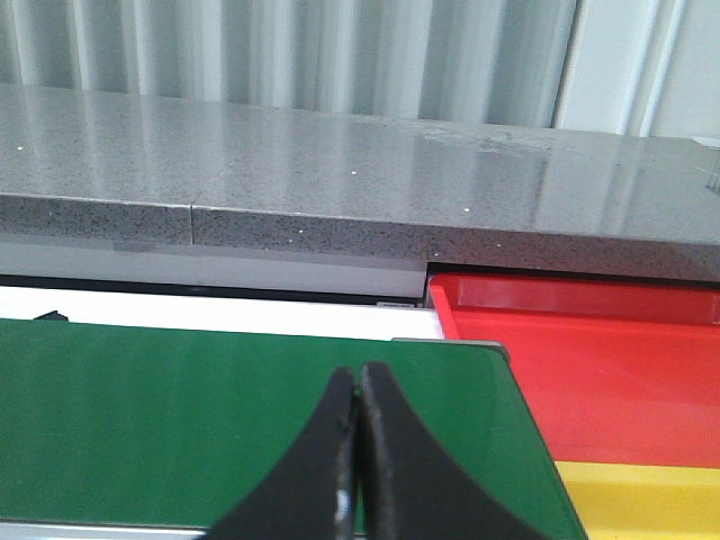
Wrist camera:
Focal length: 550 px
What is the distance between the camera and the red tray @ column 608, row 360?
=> 49.8 cm.
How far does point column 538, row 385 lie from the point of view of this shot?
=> 45.5 cm.
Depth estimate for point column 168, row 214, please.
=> 49.9 cm.
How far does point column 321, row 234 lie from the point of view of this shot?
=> 50.9 cm.
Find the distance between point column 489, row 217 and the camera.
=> 54.0 cm.
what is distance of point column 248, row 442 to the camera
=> 27.1 cm.
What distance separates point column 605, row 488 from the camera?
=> 32.2 cm.
